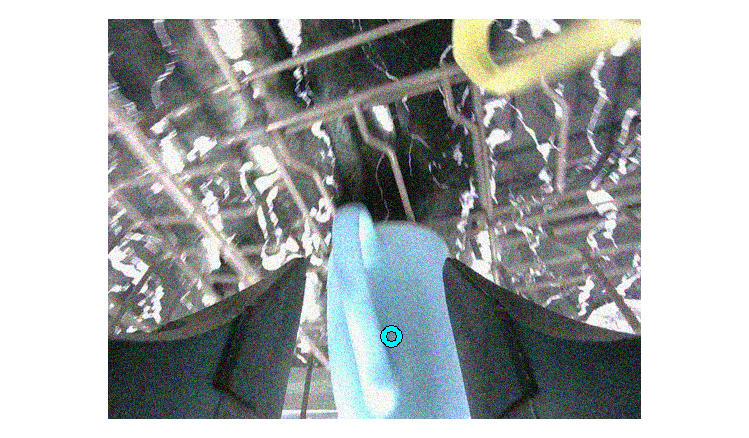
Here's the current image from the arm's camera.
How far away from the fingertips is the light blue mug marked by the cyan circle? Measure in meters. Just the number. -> 0.033
